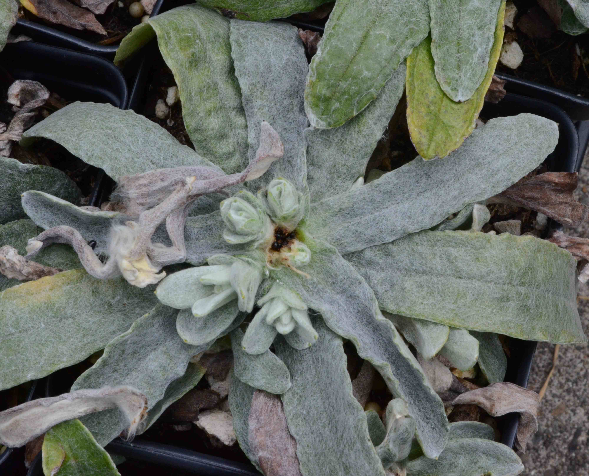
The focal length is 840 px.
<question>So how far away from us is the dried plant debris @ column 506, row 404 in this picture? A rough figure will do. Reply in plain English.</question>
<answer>The distance from the camera to the dried plant debris @ column 506, row 404 is 20cm.</answer>
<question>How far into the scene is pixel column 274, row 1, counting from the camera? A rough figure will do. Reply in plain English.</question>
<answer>The estimated depth of pixel column 274, row 1 from the camera is 20cm.</answer>
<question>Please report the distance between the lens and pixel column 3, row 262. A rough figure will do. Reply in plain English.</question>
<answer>Looking through the camera, pixel column 3, row 262 is about 19cm away.</answer>
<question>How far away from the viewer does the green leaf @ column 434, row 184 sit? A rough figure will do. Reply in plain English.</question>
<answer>From the lens, the green leaf @ column 434, row 184 is about 19cm away.</answer>
